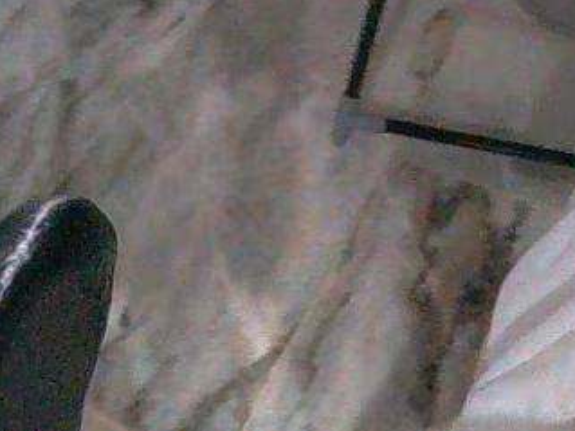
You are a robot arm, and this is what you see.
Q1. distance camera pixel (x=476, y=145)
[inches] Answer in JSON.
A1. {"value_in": 33.9}

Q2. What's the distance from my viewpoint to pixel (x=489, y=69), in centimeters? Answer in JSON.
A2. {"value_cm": 95.3}

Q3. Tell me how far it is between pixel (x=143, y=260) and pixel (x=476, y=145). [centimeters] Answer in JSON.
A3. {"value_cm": 40.8}

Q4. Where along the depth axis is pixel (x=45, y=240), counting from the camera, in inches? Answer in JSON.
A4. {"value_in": 3.3}

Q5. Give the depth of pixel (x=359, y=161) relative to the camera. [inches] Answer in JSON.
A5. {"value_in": 33.3}

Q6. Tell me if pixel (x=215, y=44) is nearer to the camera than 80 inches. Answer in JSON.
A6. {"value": true}

